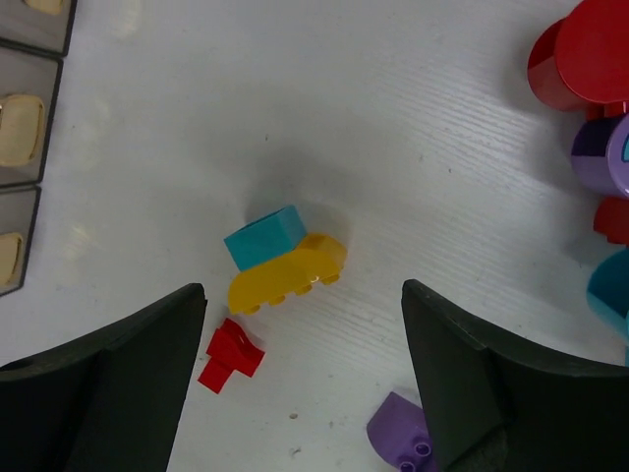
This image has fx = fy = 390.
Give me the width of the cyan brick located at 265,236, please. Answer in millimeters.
20 mm.

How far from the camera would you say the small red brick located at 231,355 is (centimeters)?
22.9 cm.

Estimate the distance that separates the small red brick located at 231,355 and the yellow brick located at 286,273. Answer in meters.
0.073 m.

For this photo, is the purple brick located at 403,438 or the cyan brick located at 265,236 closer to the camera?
The cyan brick.

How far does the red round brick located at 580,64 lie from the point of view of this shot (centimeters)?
13.5 cm.

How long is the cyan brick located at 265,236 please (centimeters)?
4.0 cm.

